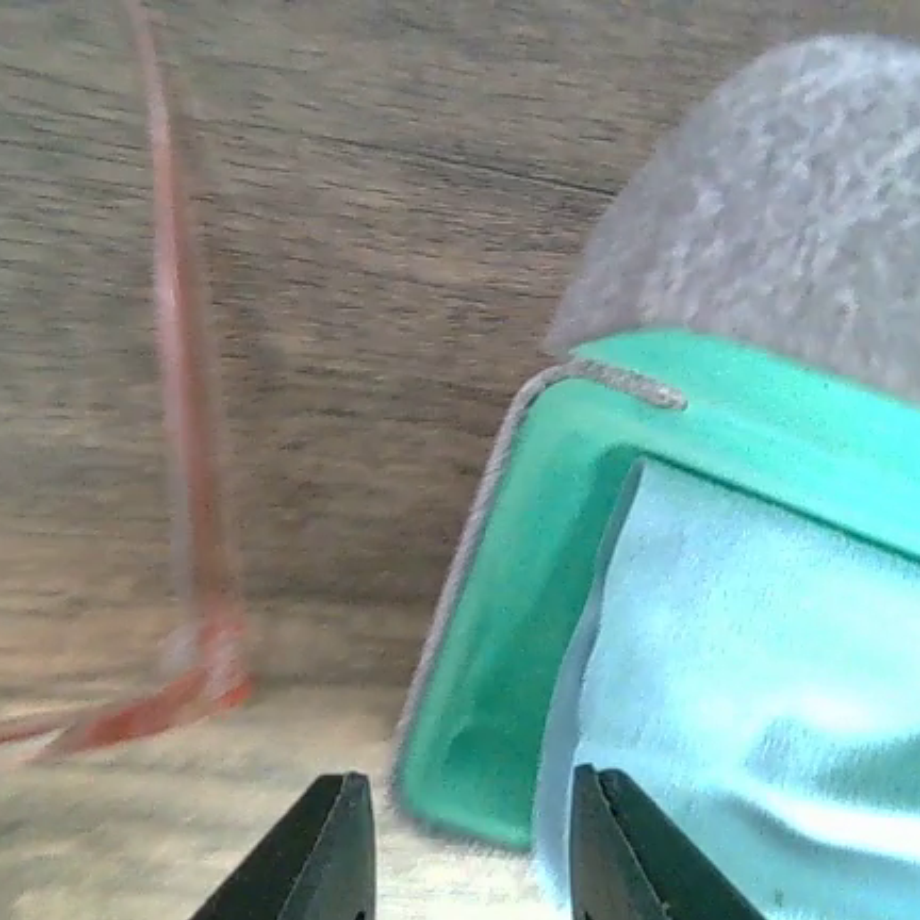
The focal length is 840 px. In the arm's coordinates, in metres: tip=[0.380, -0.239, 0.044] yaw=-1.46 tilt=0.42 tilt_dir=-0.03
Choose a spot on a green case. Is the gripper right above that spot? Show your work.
Green case: at (490, 629)
Where the gripper would land: (465, 769)
Offset right in the image ≈ 0.004 m
Offset up in the image ≈ 0.019 m
Image right, in the arm's axes = (cos(yaw), sin(yaw)) = (cos(-1.46), sin(-1.46)) = (0.111, -0.994)
Image up, in the arm's axes = (-sin(yaw), cos(yaw)) = (0.994, 0.111)
Move = offset right * image right + offset up * image up = 0.004 * (0.111, -0.994) + 0.019 * (0.994, 0.111) = (0.019, -0.002) m
Target = tip + move = (0.380, -0.239) + (0.019, -0.002) = (0.399, -0.241) m
Distance to move = sqrt(0.019^2 + (-0.002)^2) = 0.019 m
Lined up (within 0.02 m)? 0.019 < 0.02, so yes
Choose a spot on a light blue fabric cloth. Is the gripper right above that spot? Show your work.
Light blue fabric cloth: at (889, 744)
Where the gripper would land: (465, 769)
Offset right in the image ≈ 0.063 m
Offset up in the image ≈ 0.000 m
Image right, in the arm's axes = (cos(yaw), sin(yaw)) = (cos(-1.46), sin(-1.46)) = (0.111, -0.994)
Image up, in the arm's axes = (-sin(yaw), cos(yaw)) = (0.994, 0.111)
Move = offset right * image right + offset up * image up = 0.063 * (0.111, -0.994) + 0.000 * (0.994, 0.111) = (0.007, -0.063) m
Target = tip + move = (0.380, -0.239) + (0.007, -0.063) = (0.387, -0.302) m
Distance to move = sqrt(0.007^2 + (-0.063)^2) = 0.063 m
Lined up (within 0.02 m)? 0.063 >= 0.02, so no
